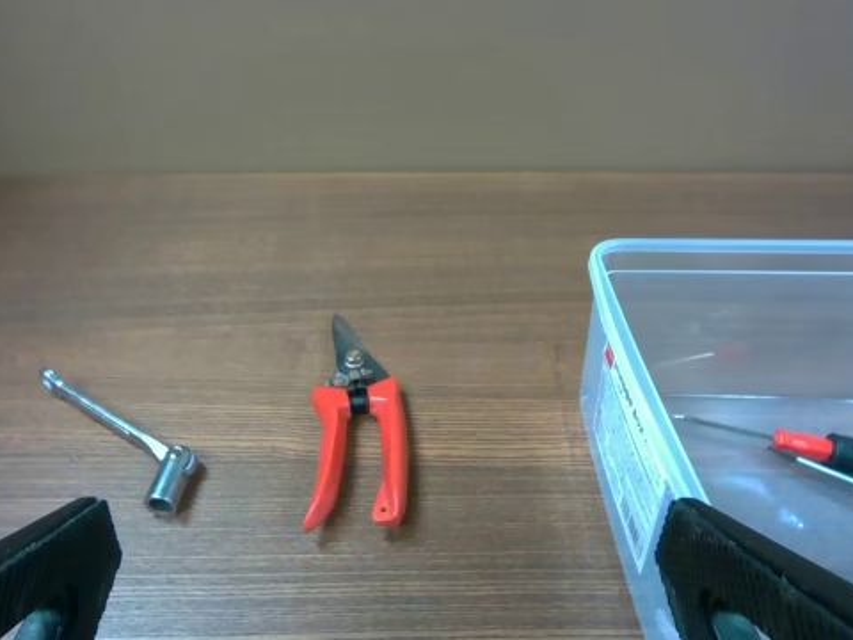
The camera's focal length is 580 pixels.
- If the wrist turned the camera toward the container at (x=765, y=336), would it be turning left or right?
A: right
B: left
- A
- Because of the container at (x=765, y=336), which side of the frame is the safe lane, right or left?
A: right
B: left
- B
- Panning a tight window horizontally from the printed label at (x=637, y=482) toward the red pliers at (x=361, y=392): is that a pan to the right or left?
A: left
B: right
- A
- Were both items moved onto the same ray from the camera without changing their distances, which would be the occluded one, the red pliers at (x=361, y=392) or the printed label at (x=637, y=482)?
A: the red pliers
B: the printed label
- A
- Turning the photo upside down by flipping it top to bottom, on which side would the printed label at (x=637, y=482) appear, left or right?
A: left
B: right
- B
